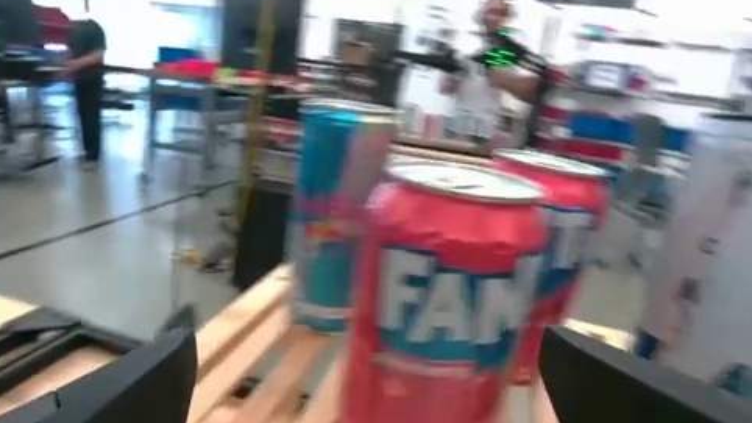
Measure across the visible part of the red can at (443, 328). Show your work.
Physical size ~ 5.9 cm
Edge pixels: (354, 312), (515, 341)
Apparent size = sqrt((515 - 354)**2 + (341 - 312)**2) = 164 px
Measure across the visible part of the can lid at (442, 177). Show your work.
Physical size ~ 5.4 cm
Edge pixels: (387, 168), (539, 194)
Apparent size = sqrt((539 - 387)**2 + (194 - 168)**2) = 154 px
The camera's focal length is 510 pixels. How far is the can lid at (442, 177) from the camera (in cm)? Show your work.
Depth = focal length * physical size / apparent size = 510 * 5.4 / 154 = 17.9 cm
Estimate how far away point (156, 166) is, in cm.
494.8
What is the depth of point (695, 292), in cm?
23.2
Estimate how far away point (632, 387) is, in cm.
7.9
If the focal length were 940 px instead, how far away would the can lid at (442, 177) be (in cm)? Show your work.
Depth = focal length * physical size / apparent size = 940 * 5.4 / 154 = 33.0 cm
